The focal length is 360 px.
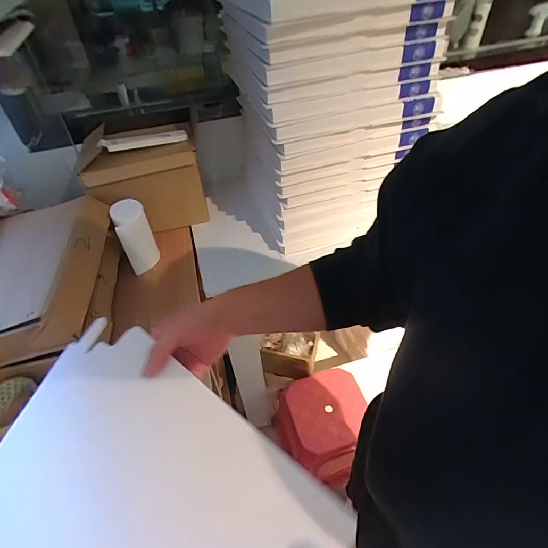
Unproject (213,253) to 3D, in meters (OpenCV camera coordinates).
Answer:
(-0.131, -0.044, 0.783)

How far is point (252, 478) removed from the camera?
31.6 centimetres

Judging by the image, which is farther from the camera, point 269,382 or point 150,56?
point 150,56

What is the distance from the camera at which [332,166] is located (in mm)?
703

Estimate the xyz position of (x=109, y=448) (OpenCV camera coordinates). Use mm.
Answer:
(-174, 184, 380)

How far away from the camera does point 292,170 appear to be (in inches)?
26.89

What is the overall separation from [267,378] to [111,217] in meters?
0.757

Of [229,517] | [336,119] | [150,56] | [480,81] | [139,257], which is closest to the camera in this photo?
[229,517]

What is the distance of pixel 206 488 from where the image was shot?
0.332m

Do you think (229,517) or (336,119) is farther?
(336,119)

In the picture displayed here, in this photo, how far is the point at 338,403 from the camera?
1105mm

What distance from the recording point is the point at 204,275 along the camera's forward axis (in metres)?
0.734

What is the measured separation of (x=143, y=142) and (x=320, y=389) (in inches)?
33.58

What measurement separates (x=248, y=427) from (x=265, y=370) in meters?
0.900

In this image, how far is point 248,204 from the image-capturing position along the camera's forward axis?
0.882 meters

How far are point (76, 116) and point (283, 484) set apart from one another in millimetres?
878

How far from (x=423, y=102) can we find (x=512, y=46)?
26.87 inches

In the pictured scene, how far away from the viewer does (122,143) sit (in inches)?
29.71

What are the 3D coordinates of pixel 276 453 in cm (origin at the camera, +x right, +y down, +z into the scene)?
(0.3, 15.6, 31.4)

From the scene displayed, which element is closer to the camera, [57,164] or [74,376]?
[74,376]

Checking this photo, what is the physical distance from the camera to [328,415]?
42.11 inches

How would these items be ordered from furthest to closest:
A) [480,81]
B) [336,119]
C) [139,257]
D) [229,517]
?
1. [480,81]
2. [139,257]
3. [336,119]
4. [229,517]
